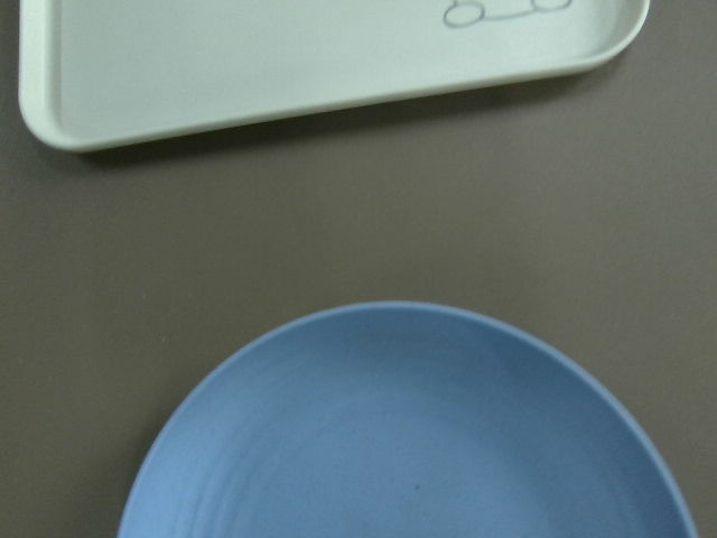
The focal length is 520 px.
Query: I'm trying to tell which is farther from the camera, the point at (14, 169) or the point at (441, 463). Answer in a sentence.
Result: I'd go with the point at (14, 169).
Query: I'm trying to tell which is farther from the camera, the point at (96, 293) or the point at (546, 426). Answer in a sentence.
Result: I'd go with the point at (96, 293).
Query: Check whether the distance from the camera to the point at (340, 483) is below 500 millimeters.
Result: Yes
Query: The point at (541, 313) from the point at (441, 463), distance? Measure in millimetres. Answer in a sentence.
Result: That's roughly 77 millimeters.
